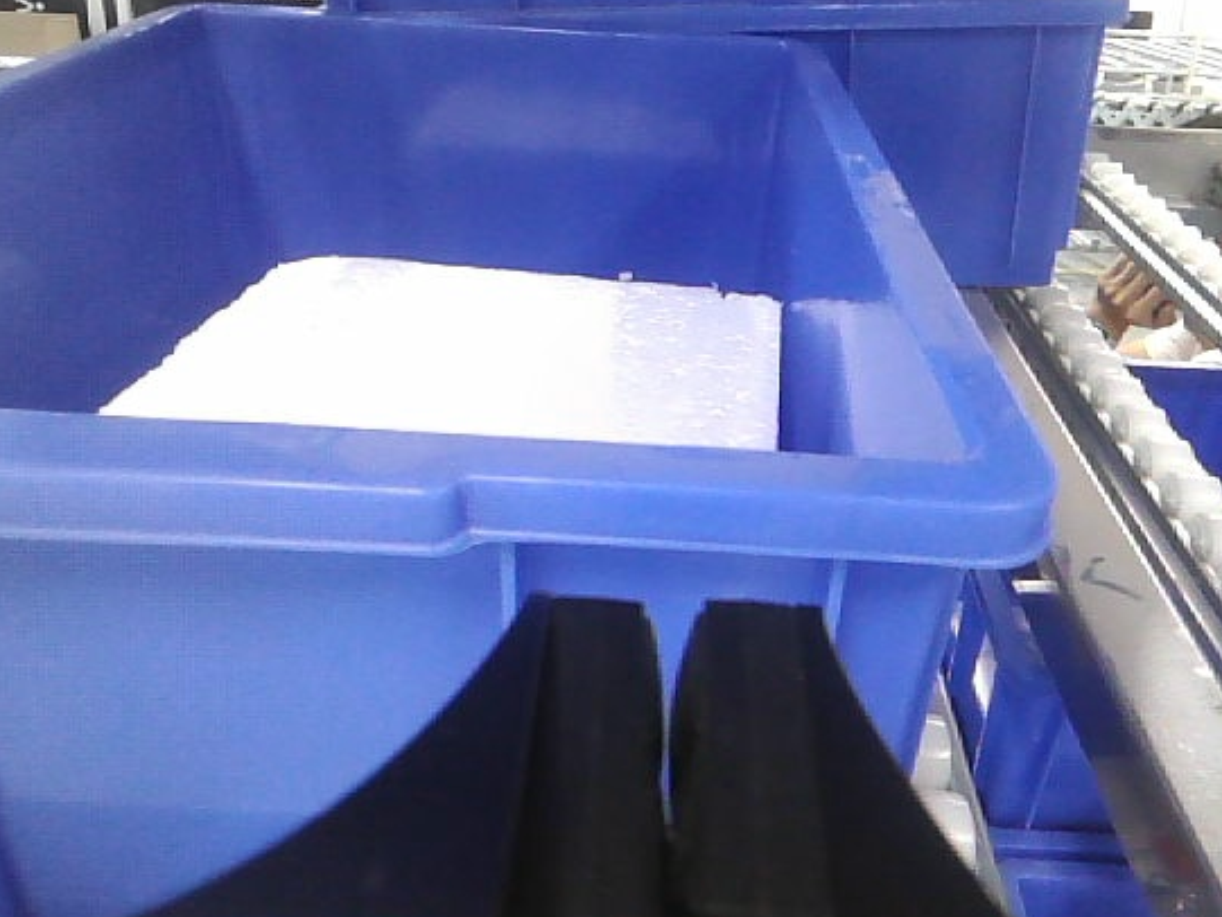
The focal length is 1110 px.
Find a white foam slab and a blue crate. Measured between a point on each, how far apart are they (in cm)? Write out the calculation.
White foam slab: pixel (461, 357), depth ≈ 45.6 cm
Blue crate: pixel (509, 502), depth ≈ 20.4 cm
Difference across the image ≈ 6.5 cm
Depth difference = 45.6 − 20.4 = 25.2 cm
Straight-line distance = √(difference across the image² + depth difference²) = √(6.5² + 25.2²) = 26.0 cm
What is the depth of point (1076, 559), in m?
0.439
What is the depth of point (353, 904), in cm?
6.8
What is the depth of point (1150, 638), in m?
0.397
